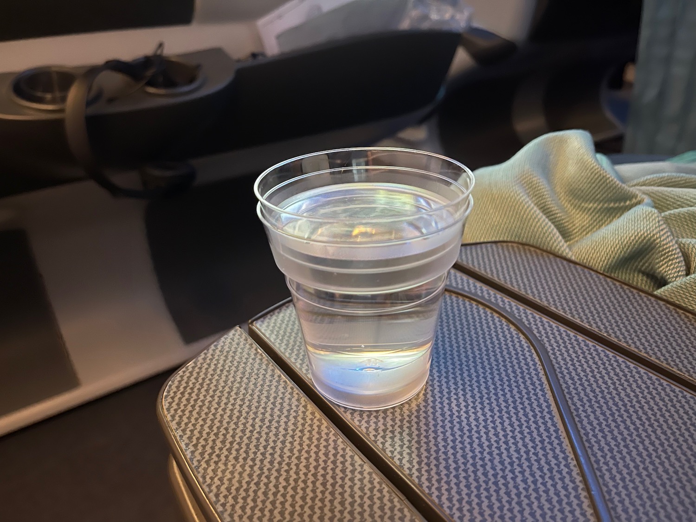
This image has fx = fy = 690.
- viewer distance to the cup base: 25.5 centimeters.
